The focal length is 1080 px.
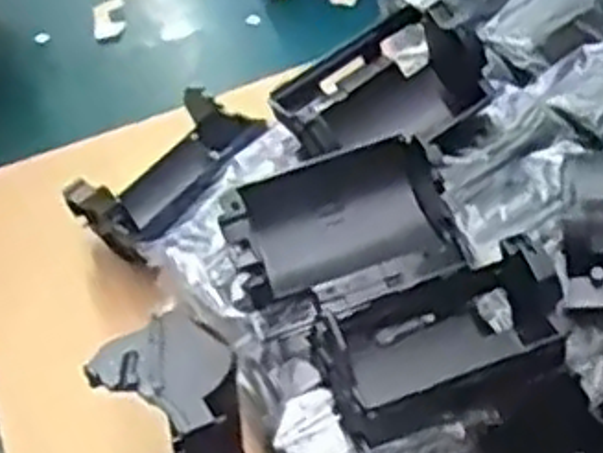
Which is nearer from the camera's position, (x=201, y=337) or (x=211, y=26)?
(x=201, y=337)

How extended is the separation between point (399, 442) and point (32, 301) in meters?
0.23

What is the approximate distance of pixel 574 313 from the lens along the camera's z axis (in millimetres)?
330

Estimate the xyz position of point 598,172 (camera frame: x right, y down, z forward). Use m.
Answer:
(0.094, -0.017, 0.335)

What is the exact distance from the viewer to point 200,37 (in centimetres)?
56.8

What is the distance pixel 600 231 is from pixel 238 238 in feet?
0.36

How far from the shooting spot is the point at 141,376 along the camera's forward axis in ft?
1.05

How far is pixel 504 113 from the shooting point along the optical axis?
398mm

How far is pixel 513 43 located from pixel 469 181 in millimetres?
83

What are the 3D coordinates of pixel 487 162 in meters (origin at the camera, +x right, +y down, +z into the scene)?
(0.068, -0.023, 0.388)

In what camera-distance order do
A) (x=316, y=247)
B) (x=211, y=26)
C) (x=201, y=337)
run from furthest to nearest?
(x=211, y=26), (x=316, y=247), (x=201, y=337)

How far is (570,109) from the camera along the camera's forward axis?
40.4 centimetres

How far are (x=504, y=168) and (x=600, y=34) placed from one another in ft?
0.27

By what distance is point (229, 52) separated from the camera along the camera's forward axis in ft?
1.84

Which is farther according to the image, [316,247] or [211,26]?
[211,26]

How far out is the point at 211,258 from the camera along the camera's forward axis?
37.5cm

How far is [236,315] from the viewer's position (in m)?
0.36

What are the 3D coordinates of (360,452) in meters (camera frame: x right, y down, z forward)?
(0.018, 0.066, 0.318)

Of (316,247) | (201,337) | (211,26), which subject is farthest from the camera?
(211,26)

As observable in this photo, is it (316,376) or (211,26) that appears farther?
(211,26)

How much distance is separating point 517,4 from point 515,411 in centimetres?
20.3

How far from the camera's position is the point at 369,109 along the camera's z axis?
0.40m

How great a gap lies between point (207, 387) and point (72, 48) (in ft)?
1.07
